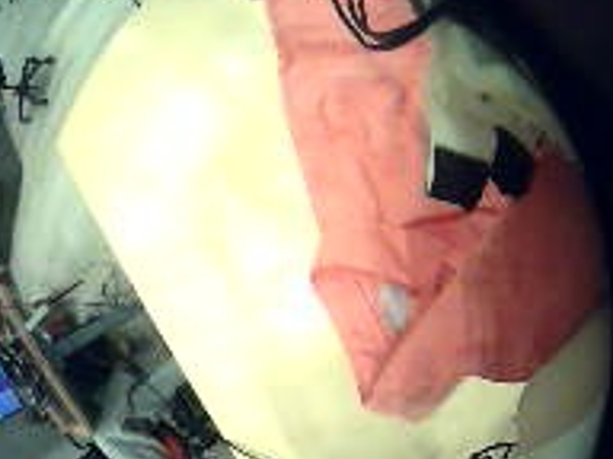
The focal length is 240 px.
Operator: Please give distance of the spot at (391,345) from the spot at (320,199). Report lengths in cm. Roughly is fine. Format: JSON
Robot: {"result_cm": 12}
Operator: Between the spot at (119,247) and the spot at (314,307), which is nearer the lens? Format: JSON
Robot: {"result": "spot at (314,307)"}
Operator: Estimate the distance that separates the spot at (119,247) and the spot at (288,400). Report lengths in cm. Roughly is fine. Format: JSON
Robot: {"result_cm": 34}
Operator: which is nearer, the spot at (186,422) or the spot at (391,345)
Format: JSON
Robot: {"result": "spot at (391,345)"}
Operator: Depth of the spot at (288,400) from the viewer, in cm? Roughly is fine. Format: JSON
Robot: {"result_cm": 27}
